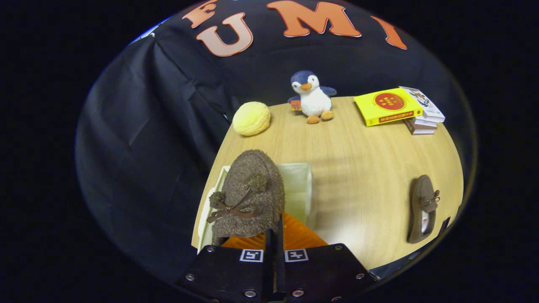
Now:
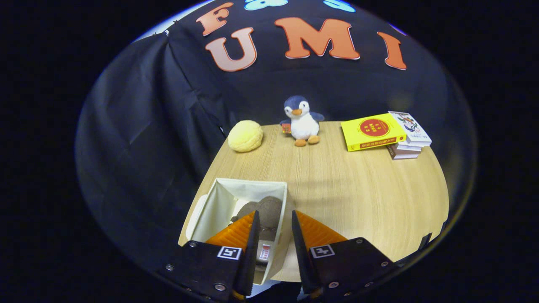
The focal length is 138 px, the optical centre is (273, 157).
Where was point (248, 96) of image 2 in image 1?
[249, 79]
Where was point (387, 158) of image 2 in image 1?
[406, 133]
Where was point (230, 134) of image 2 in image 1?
[235, 117]
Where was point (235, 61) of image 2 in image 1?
[230, 45]
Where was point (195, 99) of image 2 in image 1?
[193, 90]
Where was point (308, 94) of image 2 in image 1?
[314, 69]
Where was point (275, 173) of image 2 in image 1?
[290, 154]
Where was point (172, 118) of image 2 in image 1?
[172, 112]
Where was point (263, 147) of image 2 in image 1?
[272, 128]
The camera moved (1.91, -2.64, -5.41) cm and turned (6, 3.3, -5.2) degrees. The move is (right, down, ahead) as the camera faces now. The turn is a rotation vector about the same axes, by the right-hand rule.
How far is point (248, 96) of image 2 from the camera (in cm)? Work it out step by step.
Match in image 1: (249, 79)
Lens distortion: too large to triangulate
Depth ~ 76.7 cm
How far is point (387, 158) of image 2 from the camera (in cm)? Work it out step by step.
Match in image 1: (406, 133)
Lens distortion: too large to triangulate
Depth ~ 40.0 cm
